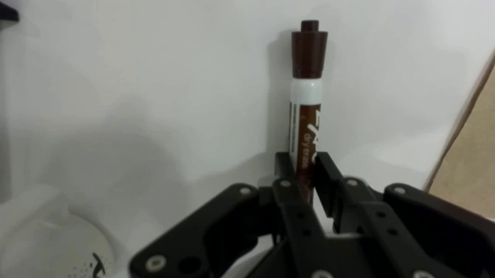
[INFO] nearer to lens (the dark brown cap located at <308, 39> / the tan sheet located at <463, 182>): The dark brown cap.
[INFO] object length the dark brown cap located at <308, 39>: 29 millimeters.
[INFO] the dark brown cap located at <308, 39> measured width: 17 millimeters.
